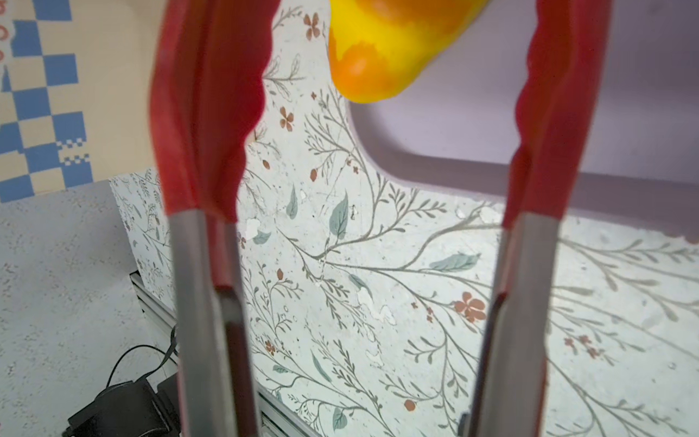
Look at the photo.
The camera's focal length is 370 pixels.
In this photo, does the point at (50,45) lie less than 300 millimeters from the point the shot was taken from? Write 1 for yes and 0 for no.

1

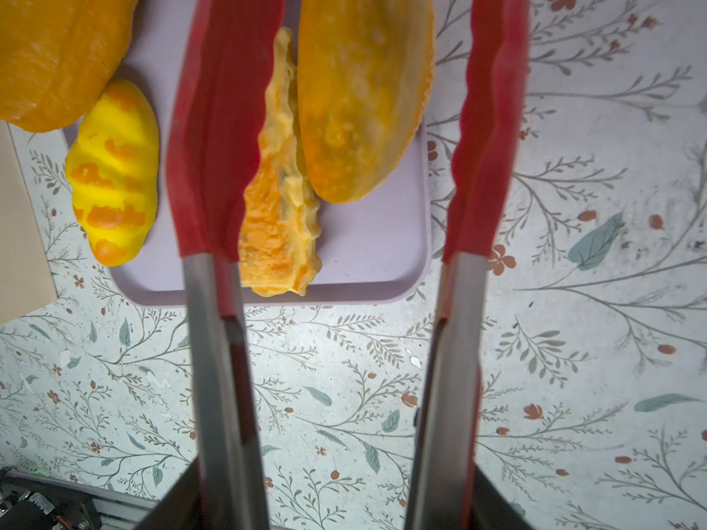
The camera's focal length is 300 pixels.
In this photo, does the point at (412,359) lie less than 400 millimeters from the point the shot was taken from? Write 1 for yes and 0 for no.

1

